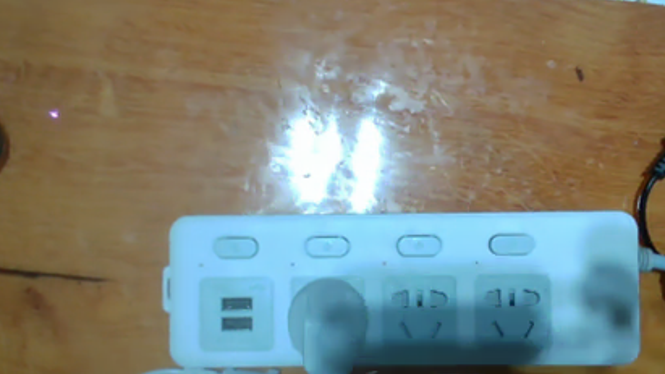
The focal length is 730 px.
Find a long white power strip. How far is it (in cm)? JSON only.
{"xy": [491, 287], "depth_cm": 33.3}
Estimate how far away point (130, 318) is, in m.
0.367
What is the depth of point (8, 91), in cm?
36.9
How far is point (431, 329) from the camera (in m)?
0.334
